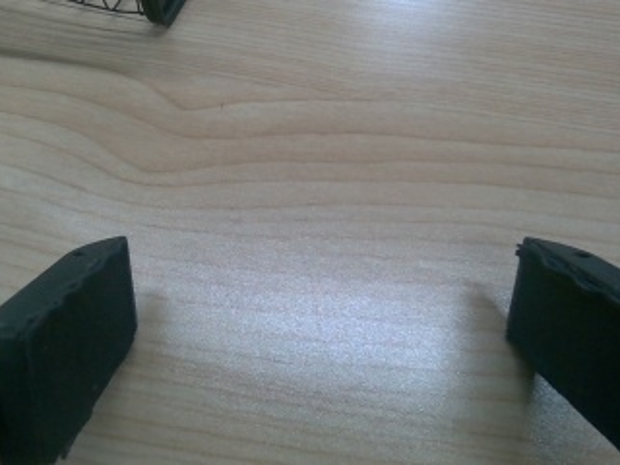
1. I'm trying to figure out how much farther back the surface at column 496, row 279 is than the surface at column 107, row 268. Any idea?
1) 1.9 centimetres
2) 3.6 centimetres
2
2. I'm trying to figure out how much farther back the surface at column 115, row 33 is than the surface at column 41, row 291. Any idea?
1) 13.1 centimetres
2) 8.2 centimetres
2
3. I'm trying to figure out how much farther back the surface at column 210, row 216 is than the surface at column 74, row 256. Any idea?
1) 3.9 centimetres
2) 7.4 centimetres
1
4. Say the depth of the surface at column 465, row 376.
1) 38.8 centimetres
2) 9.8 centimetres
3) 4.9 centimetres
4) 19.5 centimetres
2
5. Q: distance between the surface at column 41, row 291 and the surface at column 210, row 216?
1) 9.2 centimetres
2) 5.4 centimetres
2
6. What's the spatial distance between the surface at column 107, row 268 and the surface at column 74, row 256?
0.7 centimetres
